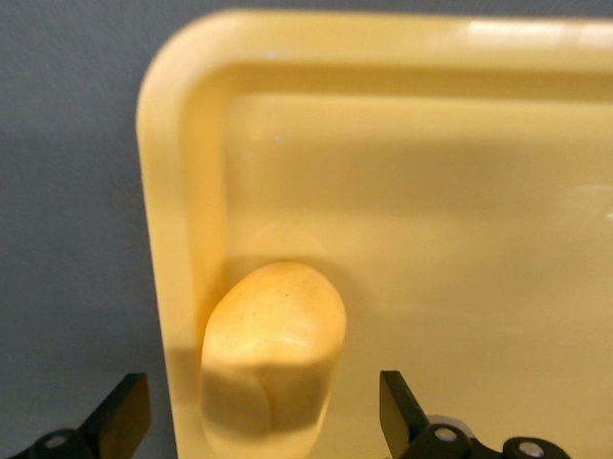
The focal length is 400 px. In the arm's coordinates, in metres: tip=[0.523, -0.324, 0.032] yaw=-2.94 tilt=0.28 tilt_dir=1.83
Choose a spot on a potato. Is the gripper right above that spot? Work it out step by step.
Potato: pixel (272, 378)
Spot straight below the gripper: (265, 397)
Error right in the picture ~ 0.004 m
Error up in the picture ~ 0.019 m
Picture right, in the arm's axes = (cos(yaw), sin(yaw)) = (cos(-2.94), sin(-2.94)) = (-0.980, -0.200)
Picture up, in the arm's axes = (-sin(yaw), cos(yaw)) = (0.200, -0.980)
Move = error right * picture right + error up * picture up = 0.004 * (-0.980, -0.200) + 0.019 * (0.200, -0.980) = (0.000, -0.019) m
New position = tip + move = (0.523, -0.324) + (0.000, -0.019) = (0.523, -0.343) m
Distance to move = sqrt(0.000**2 + (-0.019)**2) = 0.019 m
Lined up (within 0.02 m)? 0.019 < 0.02, so yes
